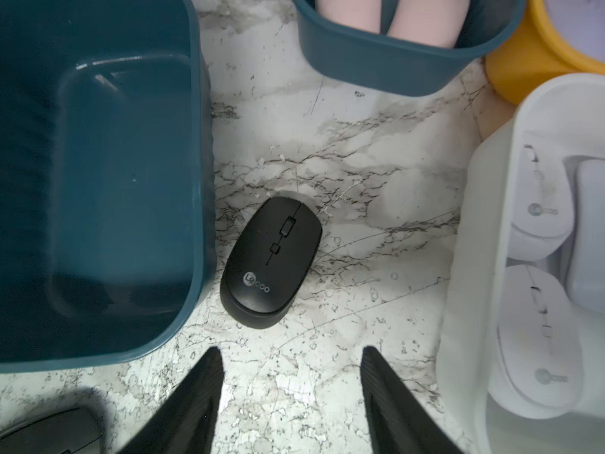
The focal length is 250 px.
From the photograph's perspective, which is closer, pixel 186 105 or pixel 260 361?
pixel 260 361

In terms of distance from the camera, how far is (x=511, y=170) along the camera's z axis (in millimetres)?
157

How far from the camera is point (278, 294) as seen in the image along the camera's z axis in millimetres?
184

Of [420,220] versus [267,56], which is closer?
[420,220]

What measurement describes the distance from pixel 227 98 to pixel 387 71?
0.142 m

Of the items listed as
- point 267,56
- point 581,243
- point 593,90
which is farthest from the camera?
point 267,56

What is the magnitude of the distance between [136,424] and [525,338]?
292 mm

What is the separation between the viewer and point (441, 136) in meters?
0.232

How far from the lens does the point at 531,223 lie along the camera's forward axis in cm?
18.9

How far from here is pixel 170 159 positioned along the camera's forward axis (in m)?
0.223

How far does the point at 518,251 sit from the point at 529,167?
6.0 cm

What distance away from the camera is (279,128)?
232 millimetres

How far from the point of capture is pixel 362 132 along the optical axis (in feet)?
0.761

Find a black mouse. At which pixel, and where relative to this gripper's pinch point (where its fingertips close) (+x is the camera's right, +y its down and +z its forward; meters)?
[270, 263], offset (-0.022, -0.024, 0.091)

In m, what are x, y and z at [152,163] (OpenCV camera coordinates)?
(-0.134, -0.053, 0.223)

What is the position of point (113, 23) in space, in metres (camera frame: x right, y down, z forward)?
(-0.162, -0.163, 0.210)

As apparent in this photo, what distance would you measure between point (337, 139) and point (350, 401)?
0.203 meters

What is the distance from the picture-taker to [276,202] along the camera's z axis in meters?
0.204
